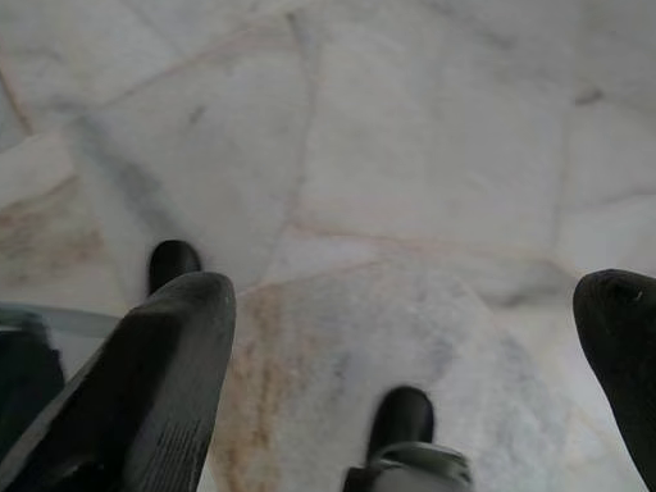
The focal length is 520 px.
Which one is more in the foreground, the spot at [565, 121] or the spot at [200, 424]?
The spot at [200, 424]

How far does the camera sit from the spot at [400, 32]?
0.661 meters

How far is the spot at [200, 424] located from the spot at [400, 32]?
0.662 meters

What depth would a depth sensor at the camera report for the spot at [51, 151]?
0.697 meters

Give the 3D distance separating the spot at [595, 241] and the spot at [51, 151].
0.706 meters

